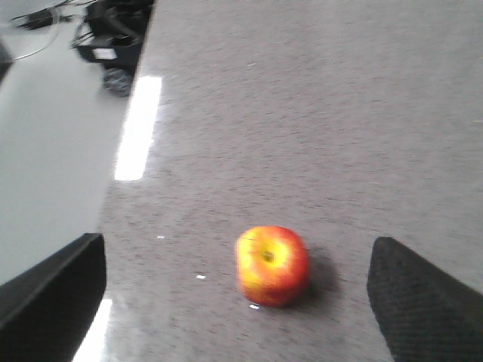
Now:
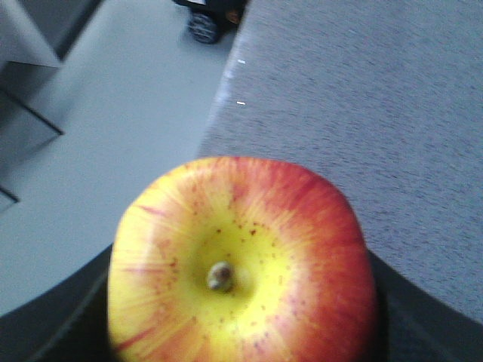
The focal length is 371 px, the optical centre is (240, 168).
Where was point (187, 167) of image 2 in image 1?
moved
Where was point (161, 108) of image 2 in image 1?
[85, 170]
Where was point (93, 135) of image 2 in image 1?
[10, 212]
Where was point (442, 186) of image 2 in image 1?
[368, 206]
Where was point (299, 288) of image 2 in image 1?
moved
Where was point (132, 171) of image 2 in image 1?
[59, 244]
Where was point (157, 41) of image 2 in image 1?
[71, 101]
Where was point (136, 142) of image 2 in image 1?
[61, 211]
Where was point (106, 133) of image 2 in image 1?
[25, 208]
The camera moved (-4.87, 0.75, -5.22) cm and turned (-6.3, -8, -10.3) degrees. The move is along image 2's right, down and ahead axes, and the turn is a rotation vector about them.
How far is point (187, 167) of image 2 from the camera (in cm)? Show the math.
Match in image 1: it moved, so can't triangulate
Estimated depth ≈ 9.8 cm
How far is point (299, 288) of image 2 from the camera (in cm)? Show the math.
Match in image 1: it moved, so can't triangulate
Estimated depth ≈ 8.1 cm
